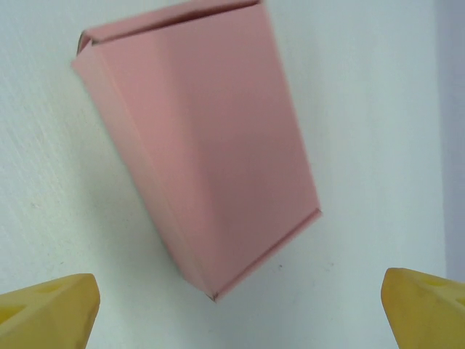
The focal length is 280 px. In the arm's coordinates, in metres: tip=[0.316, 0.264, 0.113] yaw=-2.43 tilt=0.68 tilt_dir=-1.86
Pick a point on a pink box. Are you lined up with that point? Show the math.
Pink box: pixel (184, 80)
Where the gripper would land if lowered straight down: (160, 227)
Gap right in the picture ≈ 0.007 m
Gap up in the picture ≈ 0.075 m
Picture right, in the arm's axes = (cos(yaw), sin(yaw)) = (cos(-2.43), sin(-2.43)) = (-0.757, -0.653)
Picture up, in the arm's axes = (-sin(yaw), cos(yaw)) = (0.653, -0.757)
Move = gap right × picture right + gap up × picture up = 0.007 × (-0.757, -0.653) + 0.075 × (0.653, -0.757) = (0.044, -0.061) m
Target = tip + move = (0.316, 0.264) + (0.044, -0.061) = (0.360, 0.203) m
Distance to move = √(0.044² + (-0.061)²) = 0.075 m
Lined up (within 0.02 m)? 0.075 ≥ 0.02, so no
